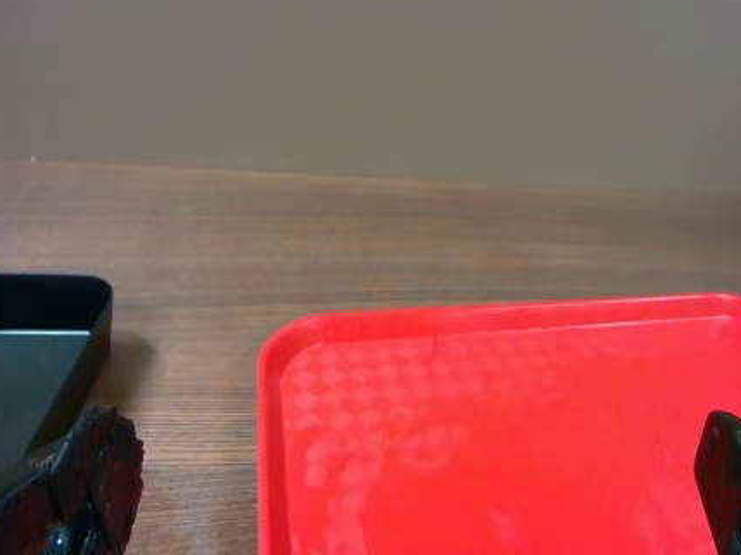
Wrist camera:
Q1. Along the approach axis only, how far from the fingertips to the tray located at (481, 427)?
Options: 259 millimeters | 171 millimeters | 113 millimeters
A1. 171 millimeters

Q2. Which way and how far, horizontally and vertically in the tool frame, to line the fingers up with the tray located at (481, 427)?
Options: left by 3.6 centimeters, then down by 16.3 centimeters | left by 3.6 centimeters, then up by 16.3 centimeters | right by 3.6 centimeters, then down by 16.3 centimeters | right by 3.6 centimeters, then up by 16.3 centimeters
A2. right by 3.6 centimeters, then down by 16.3 centimeters

